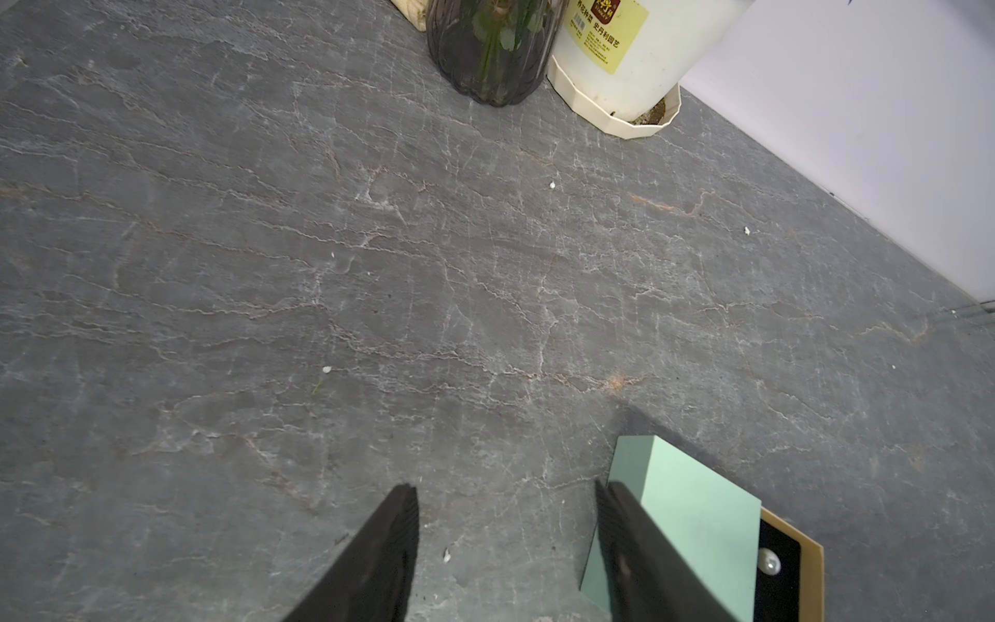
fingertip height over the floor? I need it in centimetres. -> 11.6 cm.
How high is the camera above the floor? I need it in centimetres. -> 21.5 cm.
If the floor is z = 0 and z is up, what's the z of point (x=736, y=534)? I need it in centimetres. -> 3.6 cm.
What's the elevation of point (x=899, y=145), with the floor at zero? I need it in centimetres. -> 6.6 cm.
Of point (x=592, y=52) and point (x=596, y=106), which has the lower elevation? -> Point (x=596, y=106).
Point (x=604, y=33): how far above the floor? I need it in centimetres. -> 6.2 cm.
